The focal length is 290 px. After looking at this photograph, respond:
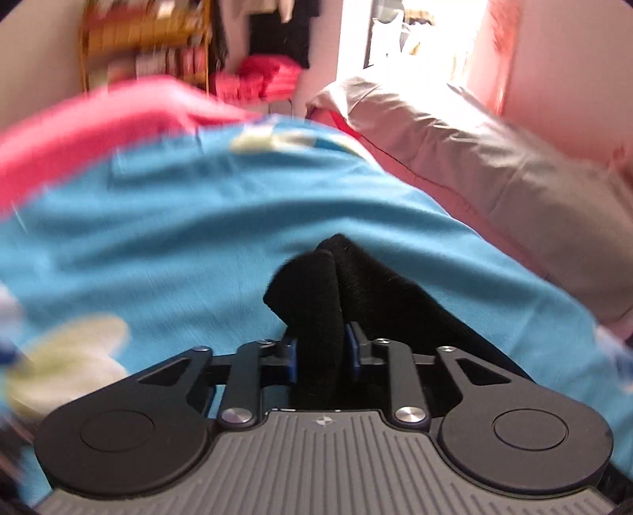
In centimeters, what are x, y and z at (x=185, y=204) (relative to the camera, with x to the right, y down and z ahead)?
(-14.1, -5.5, 27.5)

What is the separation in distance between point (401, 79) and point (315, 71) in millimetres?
1050

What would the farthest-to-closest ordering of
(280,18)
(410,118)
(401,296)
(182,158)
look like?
(280,18) → (410,118) → (182,158) → (401,296)

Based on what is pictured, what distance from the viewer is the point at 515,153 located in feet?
1.88

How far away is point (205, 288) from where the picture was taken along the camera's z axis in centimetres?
21.2

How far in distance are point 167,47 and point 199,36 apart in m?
0.20

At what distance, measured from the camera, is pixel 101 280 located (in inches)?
7.95

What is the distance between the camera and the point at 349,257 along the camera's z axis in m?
0.18

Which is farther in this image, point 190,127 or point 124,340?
point 190,127

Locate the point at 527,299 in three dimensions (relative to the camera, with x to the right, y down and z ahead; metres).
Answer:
(0.176, 0.036, 0.212)

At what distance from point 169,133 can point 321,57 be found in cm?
166.7

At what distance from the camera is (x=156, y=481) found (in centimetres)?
3.4

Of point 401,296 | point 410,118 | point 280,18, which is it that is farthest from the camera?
point 280,18

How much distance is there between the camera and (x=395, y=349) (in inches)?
3.59

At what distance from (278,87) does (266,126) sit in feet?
5.10

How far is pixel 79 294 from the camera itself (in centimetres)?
18.8

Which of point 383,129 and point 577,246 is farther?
point 383,129

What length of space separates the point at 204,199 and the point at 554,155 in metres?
0.89

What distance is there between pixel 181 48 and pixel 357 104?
1236mm

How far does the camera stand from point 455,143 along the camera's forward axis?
0.61 metres

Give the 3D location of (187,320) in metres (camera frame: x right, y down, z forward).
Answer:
(-0.098, 0.044, 0.193)

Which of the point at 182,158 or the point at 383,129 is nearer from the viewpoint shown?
the point at 182,158

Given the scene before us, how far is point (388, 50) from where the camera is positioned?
162.1cm
